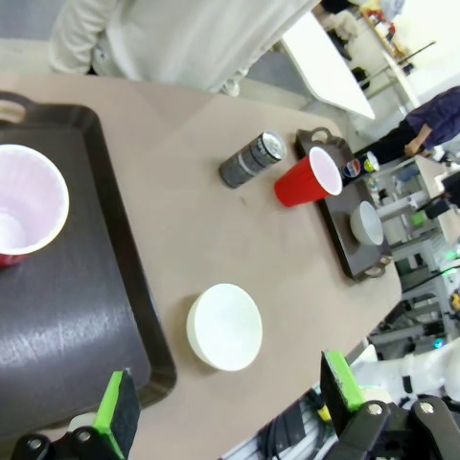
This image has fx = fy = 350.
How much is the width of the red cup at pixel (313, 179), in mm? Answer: Roughly 80 mm.
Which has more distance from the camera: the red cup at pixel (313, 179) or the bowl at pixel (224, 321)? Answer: The red cup.
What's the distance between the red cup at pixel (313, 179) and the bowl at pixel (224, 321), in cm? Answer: Roughly 30.7 cm.
